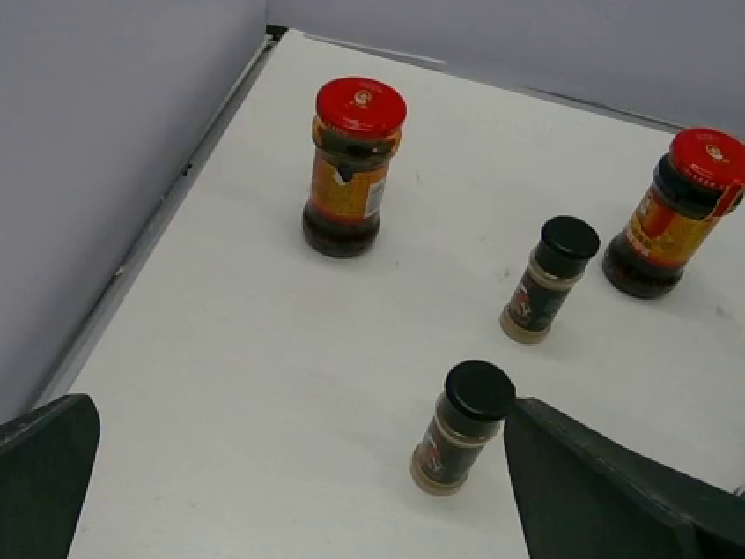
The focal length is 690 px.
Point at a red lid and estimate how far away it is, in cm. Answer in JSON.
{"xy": [363, 106], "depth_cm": 49.1}
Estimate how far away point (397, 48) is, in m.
0.812
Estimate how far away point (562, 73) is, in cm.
78.1
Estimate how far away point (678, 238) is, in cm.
53.6
